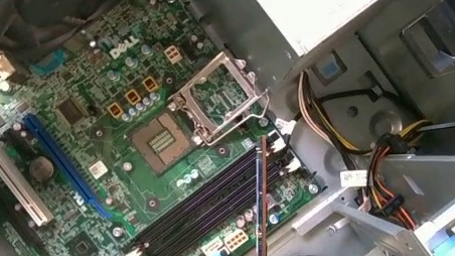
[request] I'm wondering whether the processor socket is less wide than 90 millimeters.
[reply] yes
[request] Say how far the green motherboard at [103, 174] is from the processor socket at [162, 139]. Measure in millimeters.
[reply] approximately 60 millimeters
